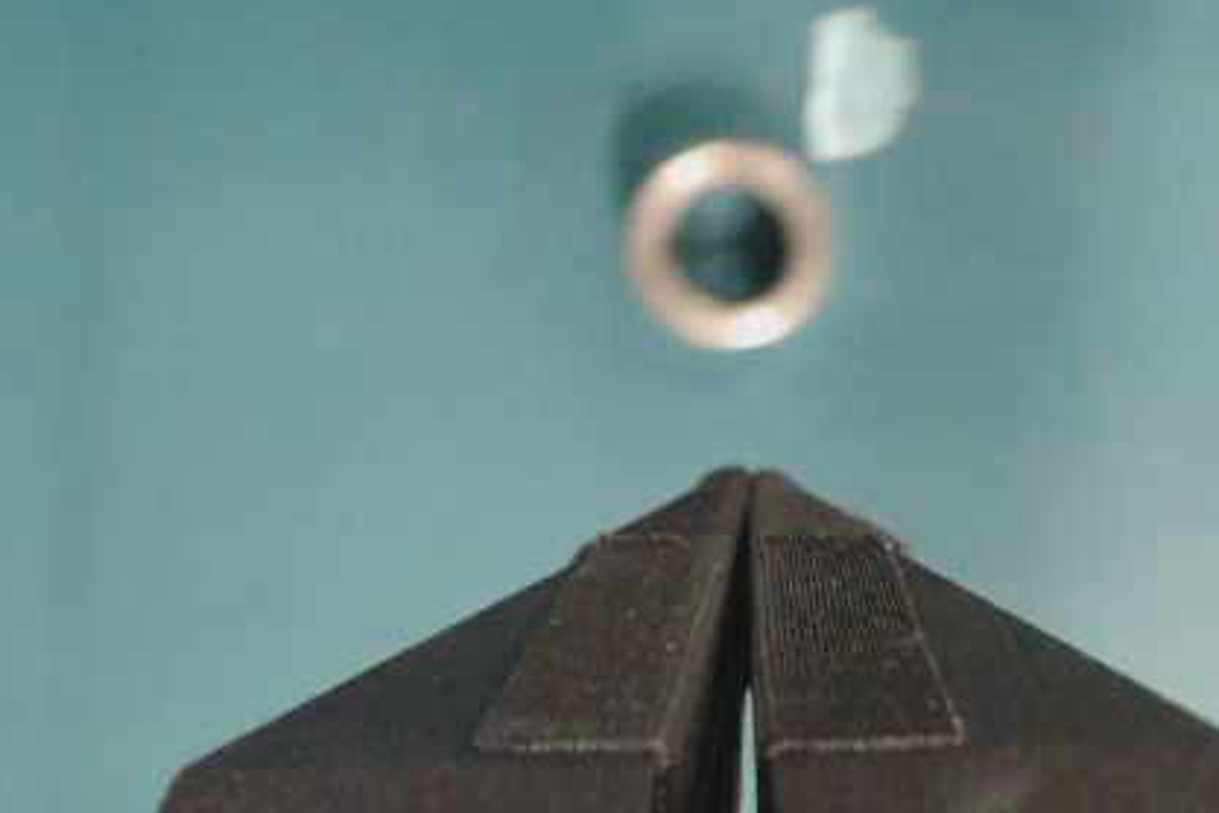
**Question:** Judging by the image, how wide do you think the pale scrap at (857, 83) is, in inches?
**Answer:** 0.5 in.

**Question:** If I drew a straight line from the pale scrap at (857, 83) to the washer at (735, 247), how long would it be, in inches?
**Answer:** 1.0 in.

